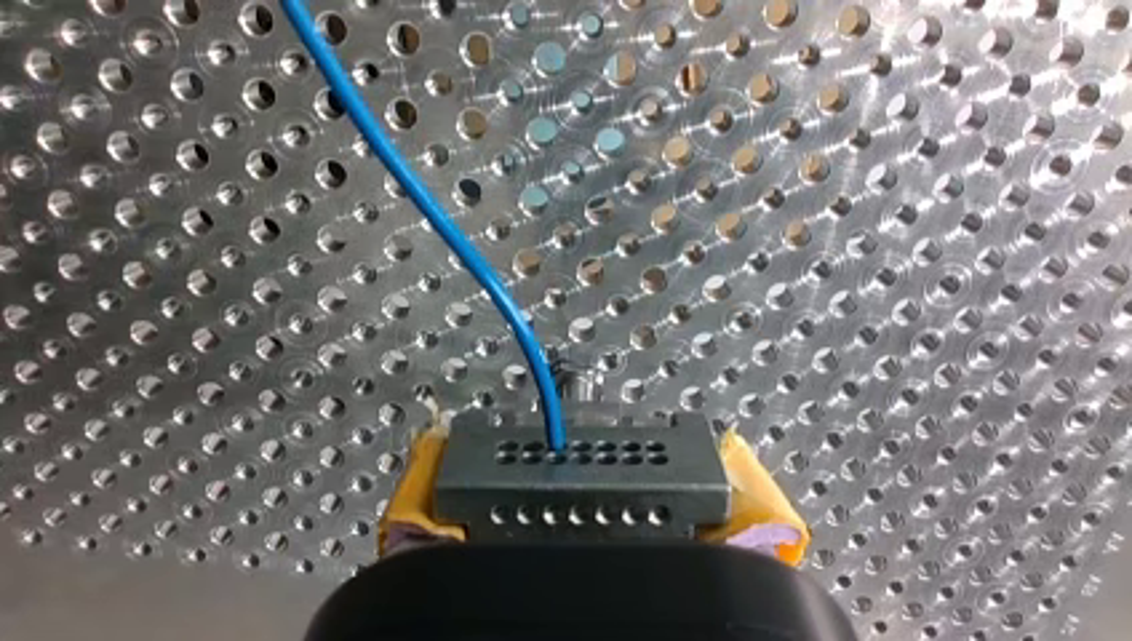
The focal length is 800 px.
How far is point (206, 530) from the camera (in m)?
0.297
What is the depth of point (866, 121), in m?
0.231
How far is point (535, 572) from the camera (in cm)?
8.7
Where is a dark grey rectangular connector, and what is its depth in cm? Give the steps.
Position in the image: (634, 484)
Opposite edges: (439, 476), (724, 476)
Size in the image = 724 − 439 = 285 px
Actual size ≈ 4.3 cm
Distance = focal length × actual size ÷ size in the image = 800 × 4.3 ÷ 285 = 12.1 cm
